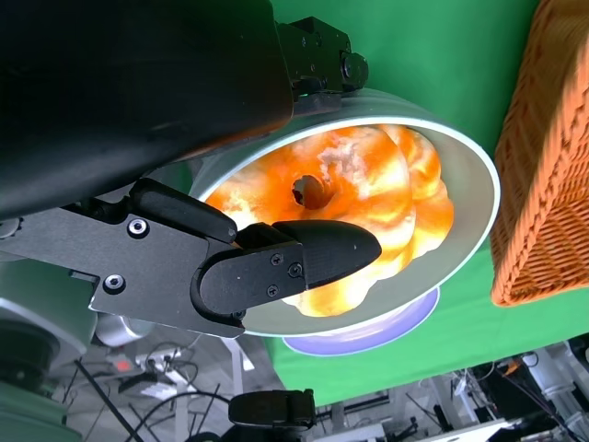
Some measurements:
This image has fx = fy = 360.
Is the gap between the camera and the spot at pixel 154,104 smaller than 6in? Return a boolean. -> True
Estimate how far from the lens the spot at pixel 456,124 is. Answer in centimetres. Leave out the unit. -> 28.6
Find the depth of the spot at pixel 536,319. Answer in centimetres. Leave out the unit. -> 60.6
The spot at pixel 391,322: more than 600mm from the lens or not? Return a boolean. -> False
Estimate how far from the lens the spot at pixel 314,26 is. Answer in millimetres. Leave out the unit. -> 136
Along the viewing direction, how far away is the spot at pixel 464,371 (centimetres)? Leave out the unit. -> 283.6
